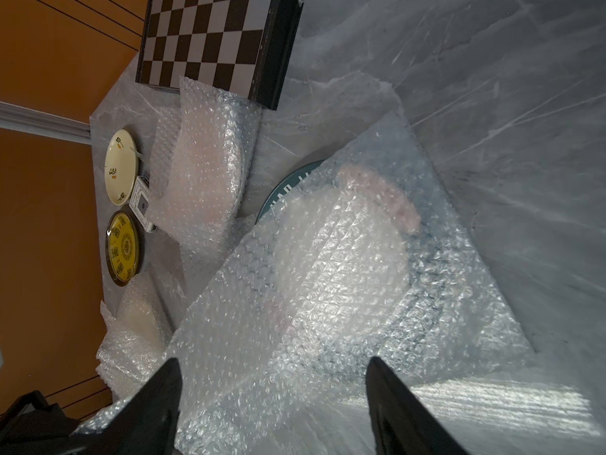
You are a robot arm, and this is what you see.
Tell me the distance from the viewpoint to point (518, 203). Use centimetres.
21.7 cm
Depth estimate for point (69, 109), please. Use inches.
24.7 in
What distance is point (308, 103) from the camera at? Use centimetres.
30.8 cm
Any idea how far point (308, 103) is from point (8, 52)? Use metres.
0.629 m
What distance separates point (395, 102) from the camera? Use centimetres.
26.0 cm
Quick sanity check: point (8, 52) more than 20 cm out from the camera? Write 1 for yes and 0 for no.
1
